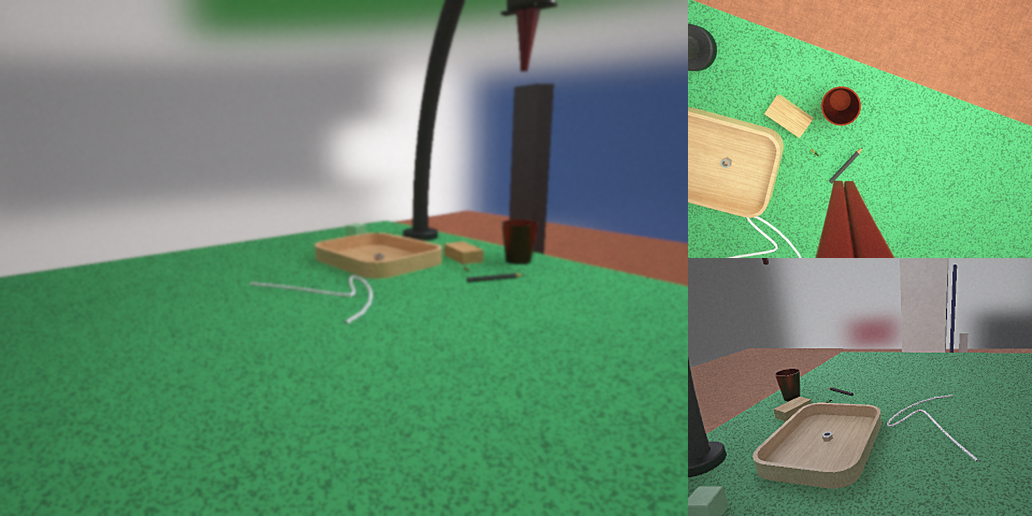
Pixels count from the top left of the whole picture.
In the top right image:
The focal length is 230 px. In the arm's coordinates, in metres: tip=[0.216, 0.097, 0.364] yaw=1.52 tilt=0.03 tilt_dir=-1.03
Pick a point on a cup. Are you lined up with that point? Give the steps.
Cup: at (841, 106)
Going straight down, the gripper lands at: (837, 99)
Offset right in the image ≈ 0.008 m
Offset up in the image ≈ -0.014 m
Image right, in the arm's axes = (cos(yaw), sin(yaw)) = (cos(1.52), sin(1.52)) = (0.051, 0.999)
Image up, in the arm's axes = (-sin(yaw), cos(yaw)) = (-0.999, 0.051)
Move = offset right * image right + offset up * image up = 0.008 * (0.051, 0.999) + (-0.014) * (-0.999, 0.051) = (0.014, 0.007) m
Goal = tip + move = (0.216, 0.097) + (0.014, 0.007) = (0.230, 0.104) m
Length of the move = sqrt(0.014^2 + 0.007^2) = 0.016 m
Lined up (within 0.02 m)? 0.016 < 0.02, so yes
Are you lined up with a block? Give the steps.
Block: at (788, 115)
Going straight down, the gripper lands at: (837, 99)
Offset right in the image ≈ -0.097 m
Offset up in the image ≈ -0.032 m
Image right, in the arm's axes = (cos(yaw), sin(yaw)) = (cos(1.52), sin(1.52)) = (0.051, 0.999)
Image up, in the arm's axes = (-sin(yaw), cos(yaw)) = (-0.999, 0.051)
Move = offset right * image right + offset up * image up = -0.097 * (0.051, 0.999) + (-0.032) * (-0.999, 0.051) = (0.027, -0.099) m
Goal = tip + move = (0.216, 0.097) + (0.027, -0.099) = (0.243, -0.002) m
Length of the move = sqrt(0.027^2 + (-0.099)^2) = 0.103 m
Lined up (within 0.02 m)? 0.103 >= 0.02, so no
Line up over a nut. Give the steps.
Nut: at (724, 164)
Going straight down, the gripper lands at: (837, 99)
Offset right in the image ≈ -0.240 m
Offset up in the image ≈ -0.148 m
Image right, in the arm's axes = (cos(yaw), sin(yaw)) = (cos(1.52), sin(1.52)) = (0.051, 0.999)
Image up, in the arm's axes = (-sin(yaw), cos(yaw)) = (-0.999, 0.051)
Move = offset right * image right + offset up * image up = -0.240 * (0.051, 0.999) + (-0.148) * (-0.999, 0.051) = (0.136, -0.247) m
Goal = tip + move = (0.216, 0.097) + (0.136, -0.247) = (0.352, -0.150) m
Length of the move = sqrt(0.136^2 + (-0.247)^2) = 0.282 m
Lined up before moving (within 0.02 m)? 0.282 >= 0.02, so no
